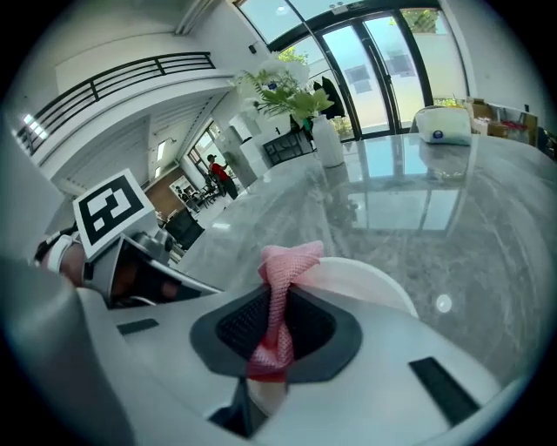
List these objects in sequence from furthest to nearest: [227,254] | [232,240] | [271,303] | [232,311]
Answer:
[232,240] > [227,254] > [271,303] > [232,311]

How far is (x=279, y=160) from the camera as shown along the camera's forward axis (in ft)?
10.21

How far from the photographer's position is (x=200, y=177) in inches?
177.99

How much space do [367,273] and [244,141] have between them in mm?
3657

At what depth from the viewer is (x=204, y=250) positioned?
294mm

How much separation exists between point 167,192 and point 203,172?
168.8 cm

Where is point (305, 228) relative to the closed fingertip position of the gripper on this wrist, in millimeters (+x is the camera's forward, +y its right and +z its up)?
(88, 48, 39)

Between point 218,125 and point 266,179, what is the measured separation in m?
4.08

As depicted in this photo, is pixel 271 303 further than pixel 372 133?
No

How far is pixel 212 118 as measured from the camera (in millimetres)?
3032

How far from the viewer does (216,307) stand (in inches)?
2.41

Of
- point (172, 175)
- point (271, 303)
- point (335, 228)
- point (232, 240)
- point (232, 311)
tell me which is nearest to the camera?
point (232, 311)

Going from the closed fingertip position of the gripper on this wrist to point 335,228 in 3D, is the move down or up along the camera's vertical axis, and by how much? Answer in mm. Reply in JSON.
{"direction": "up", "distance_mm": 41}

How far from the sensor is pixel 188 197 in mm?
4311

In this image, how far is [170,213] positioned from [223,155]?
124.98 inches

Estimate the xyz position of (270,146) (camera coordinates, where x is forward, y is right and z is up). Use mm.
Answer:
(2948, -214, 1780)

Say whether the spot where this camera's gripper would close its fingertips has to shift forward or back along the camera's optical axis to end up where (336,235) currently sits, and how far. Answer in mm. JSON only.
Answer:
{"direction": "forward", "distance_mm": 53}

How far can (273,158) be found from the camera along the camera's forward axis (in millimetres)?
3128

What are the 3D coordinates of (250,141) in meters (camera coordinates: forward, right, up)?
(2.809, -0.686, 1.861)

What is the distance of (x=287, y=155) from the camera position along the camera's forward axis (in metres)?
2.93

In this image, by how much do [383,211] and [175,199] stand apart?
19.910ft

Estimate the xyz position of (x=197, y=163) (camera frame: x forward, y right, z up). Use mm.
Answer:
(4336, -3118, 2168)

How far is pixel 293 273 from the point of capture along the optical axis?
0.10 meters

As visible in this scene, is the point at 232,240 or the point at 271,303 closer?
the point at 271,303

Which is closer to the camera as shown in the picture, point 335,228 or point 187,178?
point 335,228

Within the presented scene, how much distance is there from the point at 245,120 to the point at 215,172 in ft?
5.28

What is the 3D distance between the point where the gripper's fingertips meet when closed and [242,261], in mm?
111
